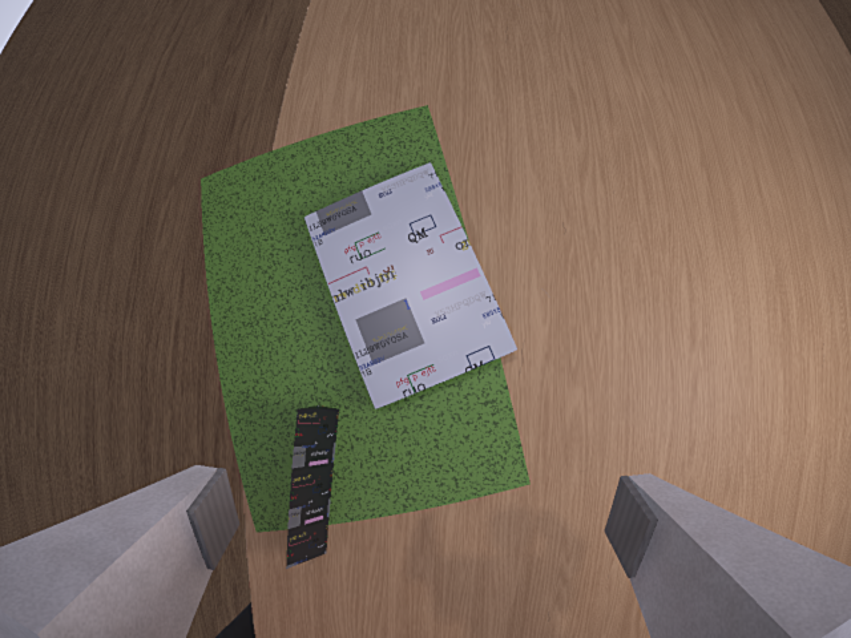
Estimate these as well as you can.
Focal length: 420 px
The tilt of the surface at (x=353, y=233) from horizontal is 0°.
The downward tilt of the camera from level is 81°.
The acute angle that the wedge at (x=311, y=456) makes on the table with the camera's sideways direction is 83°.
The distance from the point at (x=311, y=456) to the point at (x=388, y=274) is 18 cm.
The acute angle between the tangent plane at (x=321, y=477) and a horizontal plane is 68°.
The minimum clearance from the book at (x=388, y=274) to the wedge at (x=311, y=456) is 4 cm.
